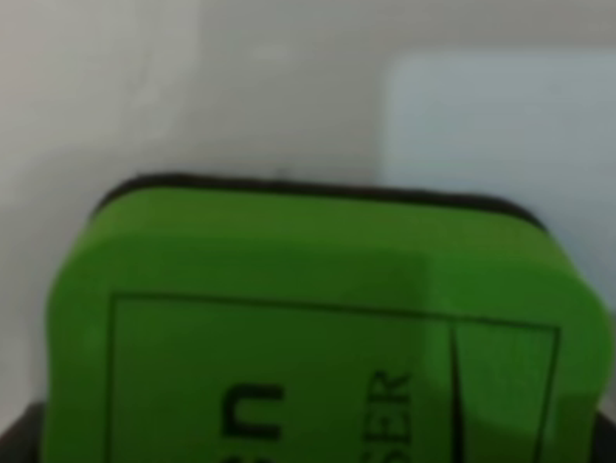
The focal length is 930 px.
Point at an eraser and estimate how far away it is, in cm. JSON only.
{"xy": [323, 358], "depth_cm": 9.4}
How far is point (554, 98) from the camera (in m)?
0.107
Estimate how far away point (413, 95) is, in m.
0.108
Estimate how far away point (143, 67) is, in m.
0.108
